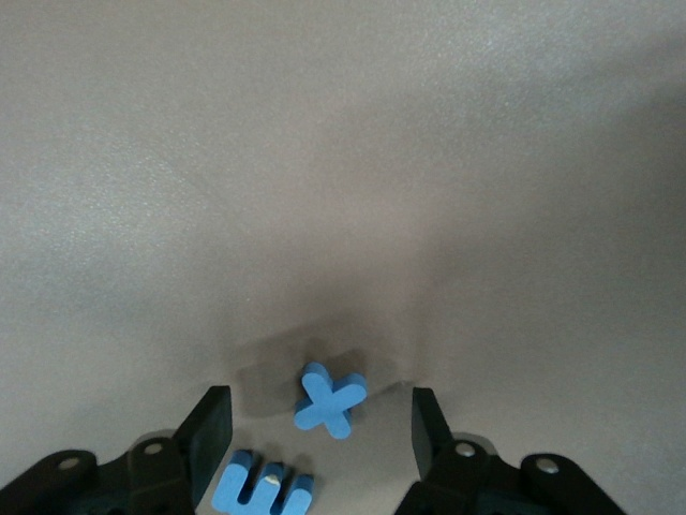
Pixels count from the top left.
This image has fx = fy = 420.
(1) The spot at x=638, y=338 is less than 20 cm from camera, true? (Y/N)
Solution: Y
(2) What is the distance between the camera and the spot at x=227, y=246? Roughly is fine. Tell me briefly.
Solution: 15 cm or so.
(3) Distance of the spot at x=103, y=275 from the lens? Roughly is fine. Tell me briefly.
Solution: Roughly 15 cm.
